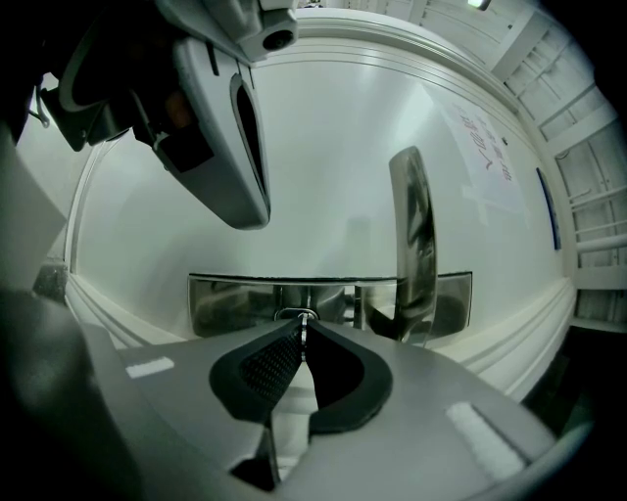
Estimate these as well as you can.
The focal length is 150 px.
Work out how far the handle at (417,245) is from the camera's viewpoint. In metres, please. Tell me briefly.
About 0.068 meters.
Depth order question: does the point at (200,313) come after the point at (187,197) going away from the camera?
No
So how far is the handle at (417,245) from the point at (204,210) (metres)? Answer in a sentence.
It comes to 0.199 meters.
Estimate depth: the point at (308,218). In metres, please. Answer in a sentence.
The camera is 0.139 meters from the point at (308,218).
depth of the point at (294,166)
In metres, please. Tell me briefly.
0.147 meters, roughly.
